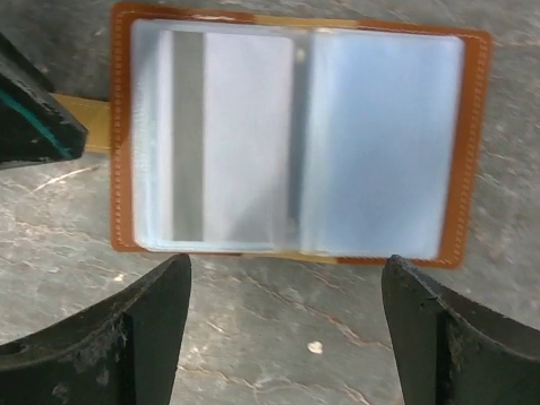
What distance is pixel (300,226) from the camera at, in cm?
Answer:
approximately 19.8 centimetres
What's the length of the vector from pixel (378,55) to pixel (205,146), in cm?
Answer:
approximately 8.3 centimetres
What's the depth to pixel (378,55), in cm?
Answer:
approximately 18.8 centimetres
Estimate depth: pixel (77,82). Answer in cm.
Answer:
approximately 19.1 centimetres
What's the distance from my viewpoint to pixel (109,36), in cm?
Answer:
approximately 18.8 centimetres
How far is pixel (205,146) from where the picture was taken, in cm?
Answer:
approximately 18.4 centimetres
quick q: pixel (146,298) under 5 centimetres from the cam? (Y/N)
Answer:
N
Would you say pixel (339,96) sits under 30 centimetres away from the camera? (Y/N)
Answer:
Y
